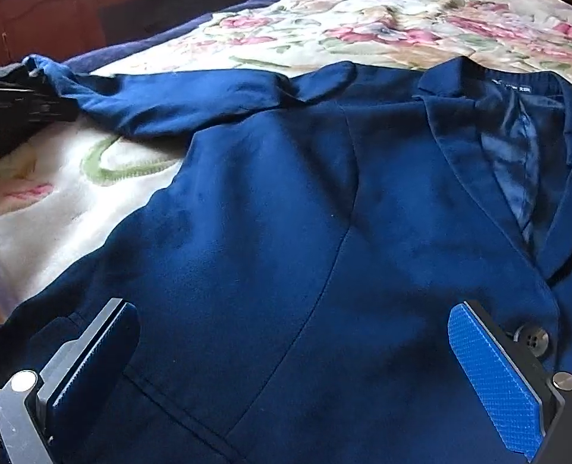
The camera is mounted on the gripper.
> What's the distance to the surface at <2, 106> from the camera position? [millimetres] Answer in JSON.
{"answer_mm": 325}
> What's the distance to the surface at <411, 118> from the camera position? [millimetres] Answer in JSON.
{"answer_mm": 305}
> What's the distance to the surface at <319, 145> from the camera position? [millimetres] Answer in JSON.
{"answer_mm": 278}
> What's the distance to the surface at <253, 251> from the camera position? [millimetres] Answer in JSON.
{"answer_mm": 214}
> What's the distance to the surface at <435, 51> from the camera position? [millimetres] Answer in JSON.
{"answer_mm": 521}
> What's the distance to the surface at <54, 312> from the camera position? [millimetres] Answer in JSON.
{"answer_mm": 186}
